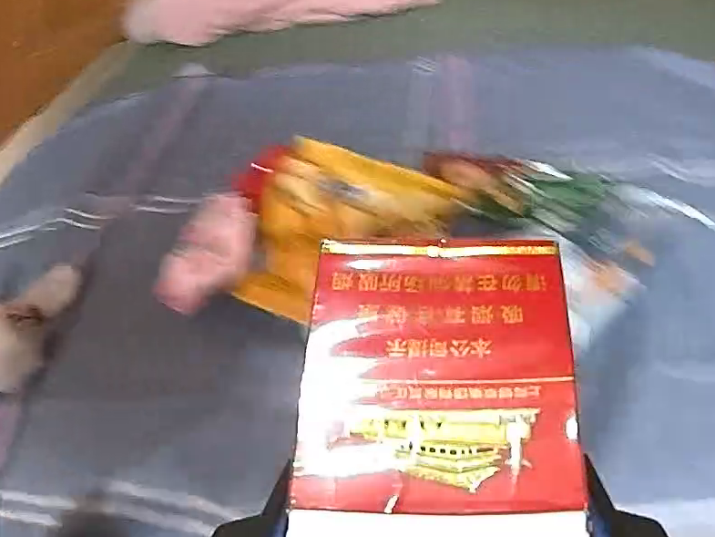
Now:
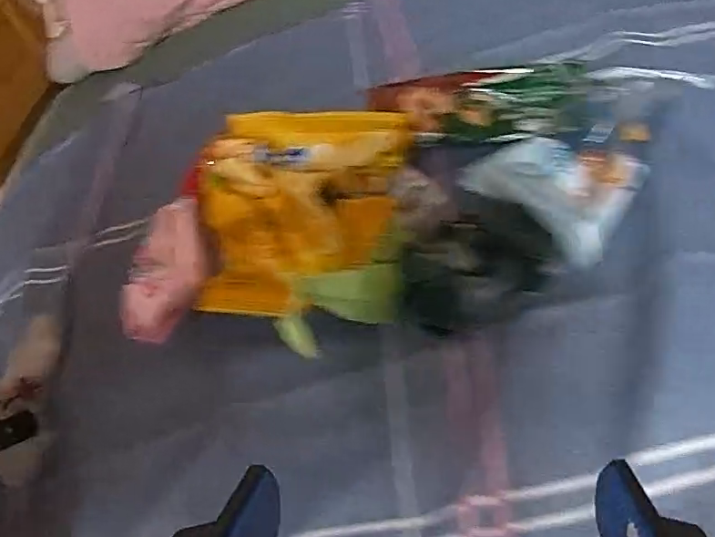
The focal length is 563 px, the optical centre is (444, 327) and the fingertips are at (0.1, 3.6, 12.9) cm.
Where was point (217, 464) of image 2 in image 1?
[216, 438]
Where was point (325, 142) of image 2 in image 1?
[380, 189]
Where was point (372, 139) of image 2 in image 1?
[421, 199]
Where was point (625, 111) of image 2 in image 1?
[638, 234]
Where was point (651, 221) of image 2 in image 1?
[635, 331]
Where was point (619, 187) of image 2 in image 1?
[616, 296]
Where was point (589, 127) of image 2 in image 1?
[604, 238]
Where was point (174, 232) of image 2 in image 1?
[228, 224]
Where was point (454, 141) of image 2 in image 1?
[487, 219]
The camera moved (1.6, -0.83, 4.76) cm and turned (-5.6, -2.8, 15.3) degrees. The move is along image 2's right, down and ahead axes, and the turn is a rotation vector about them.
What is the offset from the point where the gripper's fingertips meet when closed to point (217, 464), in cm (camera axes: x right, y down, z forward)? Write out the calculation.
In image 1: (216, 438)
Lens distortion: large, but it mostly cancels out here
Corrected for the turn = (216, 438) rotated by (5.6, 2.8, -15.3) degrees = (280, 431)
Shift in x = 280 - 217 = 63 px
Pixels from centre = 280 - 444 = -164 px
Depth = (focal length * move right - pixels from centre * move ahead) / shift = (563 * 1.6 - (-164) * 4.76) / 63 = (900.8 - (-780.64)) / 63 = 1681.44 / 63 = 26.7 cm
Right of the camera: about -11.7 cm
Down from the camera: about 7.0 cm
Offset = (right, down, depth) - fingertips = (-11.7, 7.0, 26.7) - (0.1, 3.6, 12.9) = (-11.8, 3.4, 13.8) cm
Between the fingers? no
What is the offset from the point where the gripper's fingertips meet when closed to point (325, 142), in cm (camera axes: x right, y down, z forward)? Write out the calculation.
In image 1: (380, 189)
Lens distortion: too large to triangulate
Depth: about 26.5 cm
Right of the camera: about -5.9 cm
Down from the camera: about -9.2 cm
Offset = (right, down, depth) - fingertips = (-5.9, -9.2, 26.5) - (0.1, 3.6, 12.9) = (-6.0, -12.8, 13.6) cm
Between the fingers? no
